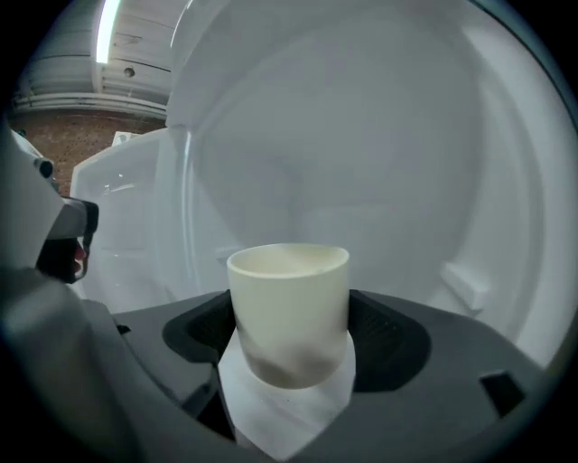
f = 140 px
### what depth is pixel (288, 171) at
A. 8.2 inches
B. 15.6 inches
A

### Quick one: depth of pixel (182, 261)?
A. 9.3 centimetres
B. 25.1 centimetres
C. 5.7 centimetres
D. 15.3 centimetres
D

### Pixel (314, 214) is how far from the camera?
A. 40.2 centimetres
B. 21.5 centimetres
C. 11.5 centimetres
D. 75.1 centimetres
B

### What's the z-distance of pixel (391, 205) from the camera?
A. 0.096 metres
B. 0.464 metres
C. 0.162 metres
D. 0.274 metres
C

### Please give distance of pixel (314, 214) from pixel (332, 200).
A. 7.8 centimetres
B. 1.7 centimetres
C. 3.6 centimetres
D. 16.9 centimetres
C

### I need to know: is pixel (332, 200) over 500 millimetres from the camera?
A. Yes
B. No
B

